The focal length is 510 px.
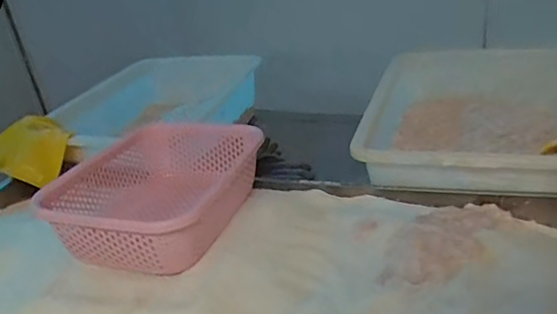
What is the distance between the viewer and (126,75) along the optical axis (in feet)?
4.91

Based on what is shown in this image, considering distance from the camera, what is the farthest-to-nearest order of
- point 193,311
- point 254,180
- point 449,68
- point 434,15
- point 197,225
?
point 449,68
point 434,15
point 254,180
point 197,225
point 193,311

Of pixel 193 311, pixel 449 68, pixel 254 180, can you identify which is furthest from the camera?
pixel 449 68

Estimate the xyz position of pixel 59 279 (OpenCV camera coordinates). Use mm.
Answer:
(-297, 167, 698)

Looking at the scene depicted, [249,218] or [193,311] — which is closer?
[193,311]

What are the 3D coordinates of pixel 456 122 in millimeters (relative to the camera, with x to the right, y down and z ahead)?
(372, -71, 1076)

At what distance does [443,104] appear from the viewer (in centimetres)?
115.0

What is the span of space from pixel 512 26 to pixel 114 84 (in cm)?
107.2

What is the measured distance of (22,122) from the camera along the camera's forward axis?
1.11 meters

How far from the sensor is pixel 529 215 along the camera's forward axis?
0.78 m

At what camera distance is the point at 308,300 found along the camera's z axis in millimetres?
608

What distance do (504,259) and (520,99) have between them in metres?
0.74

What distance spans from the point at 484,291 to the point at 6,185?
1036 mm

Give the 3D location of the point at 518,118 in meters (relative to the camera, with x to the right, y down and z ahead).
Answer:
(0.496, -0.080, 1.060)

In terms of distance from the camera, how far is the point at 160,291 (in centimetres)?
66.0

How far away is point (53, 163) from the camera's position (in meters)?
1.03

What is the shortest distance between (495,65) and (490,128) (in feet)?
0.70

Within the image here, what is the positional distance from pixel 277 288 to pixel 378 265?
0.13 m

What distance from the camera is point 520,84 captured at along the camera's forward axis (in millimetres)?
1251

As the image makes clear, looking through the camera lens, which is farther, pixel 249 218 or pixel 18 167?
pixel 18 167

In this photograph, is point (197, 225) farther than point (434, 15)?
No

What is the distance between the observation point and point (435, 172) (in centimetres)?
78.1

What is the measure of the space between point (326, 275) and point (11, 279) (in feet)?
1.52
